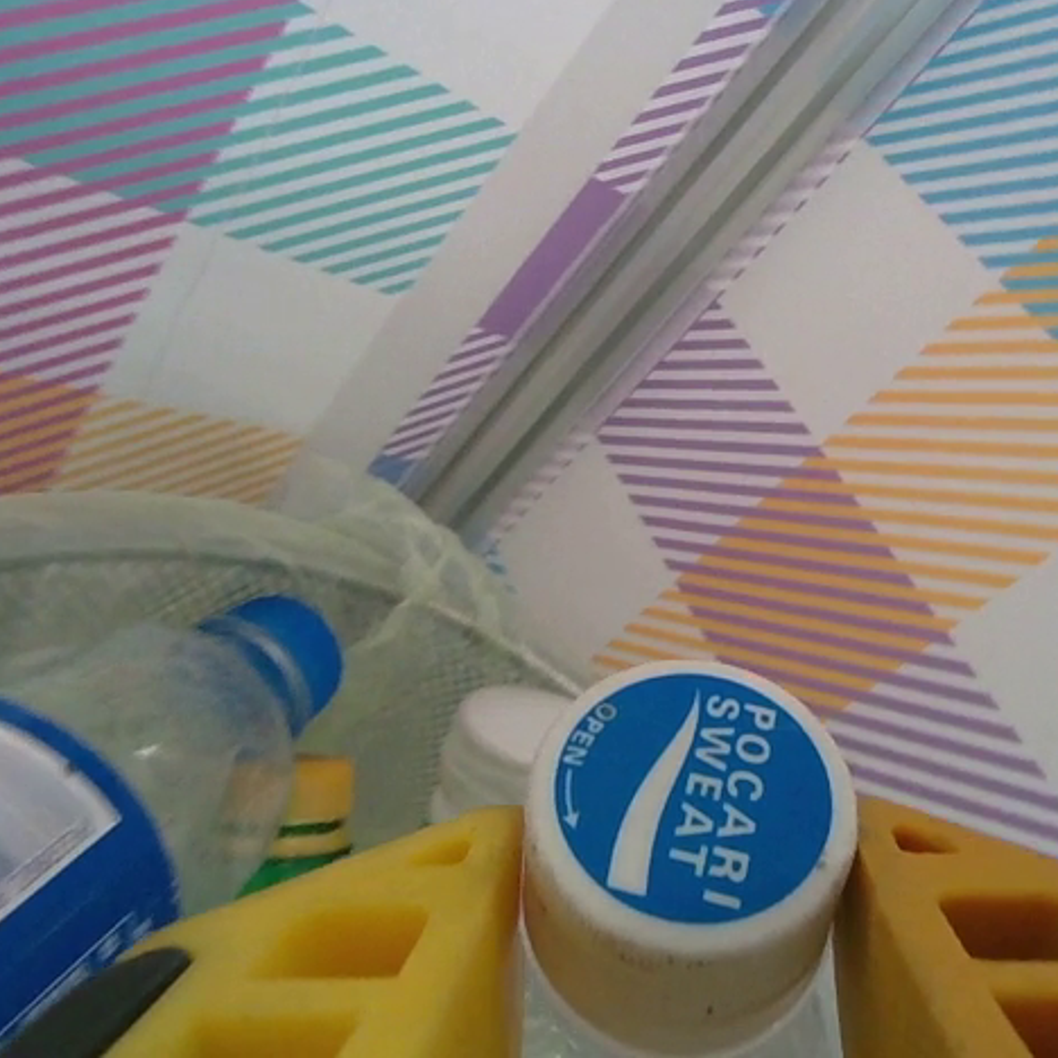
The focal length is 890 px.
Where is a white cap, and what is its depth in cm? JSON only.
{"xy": [692, 803], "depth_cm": 8.0}
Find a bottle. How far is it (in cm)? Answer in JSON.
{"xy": [120, 787], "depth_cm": 12.8}
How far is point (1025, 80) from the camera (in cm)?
31.1
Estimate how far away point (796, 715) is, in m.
0.09
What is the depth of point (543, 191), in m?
0.36
